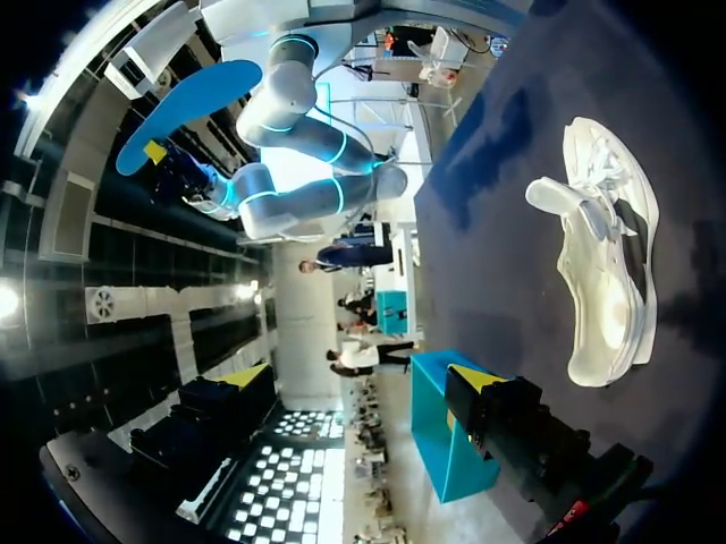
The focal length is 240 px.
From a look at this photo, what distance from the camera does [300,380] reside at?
7186 millimetres

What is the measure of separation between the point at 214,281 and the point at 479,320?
6.10 meters

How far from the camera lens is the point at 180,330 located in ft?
12.70

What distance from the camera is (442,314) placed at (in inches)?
31.29

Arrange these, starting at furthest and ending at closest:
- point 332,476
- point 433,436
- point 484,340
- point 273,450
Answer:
point 273,450
point 332,476
point 433,436
point 484,340

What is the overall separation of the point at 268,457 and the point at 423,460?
764.7 cm

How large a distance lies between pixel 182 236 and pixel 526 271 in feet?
18.04

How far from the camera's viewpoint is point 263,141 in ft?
1.41

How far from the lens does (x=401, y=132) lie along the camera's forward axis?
120.90 inches

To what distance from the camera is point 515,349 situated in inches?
15.03

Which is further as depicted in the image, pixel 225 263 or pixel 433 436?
pixel 225 263

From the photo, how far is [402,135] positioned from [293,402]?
8.12 meters

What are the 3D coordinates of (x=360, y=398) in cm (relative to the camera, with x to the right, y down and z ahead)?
(-1.8, 383.0, 694.4)

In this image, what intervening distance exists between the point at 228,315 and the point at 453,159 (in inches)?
259.35

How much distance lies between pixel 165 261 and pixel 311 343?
4.95m

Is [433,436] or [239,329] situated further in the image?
[239,329]

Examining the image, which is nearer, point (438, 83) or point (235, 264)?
point (438, 83)

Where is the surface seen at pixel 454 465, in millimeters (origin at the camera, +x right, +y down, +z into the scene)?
(188, 377, 345)

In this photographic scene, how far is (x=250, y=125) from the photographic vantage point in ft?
1.27

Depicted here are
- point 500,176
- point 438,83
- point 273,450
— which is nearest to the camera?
point 500,176

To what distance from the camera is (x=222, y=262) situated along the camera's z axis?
5584 millimetres

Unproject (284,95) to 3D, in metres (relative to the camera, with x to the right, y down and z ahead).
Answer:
(-0.144, -0.342, 0.338)

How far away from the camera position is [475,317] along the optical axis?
55.7 centimetres
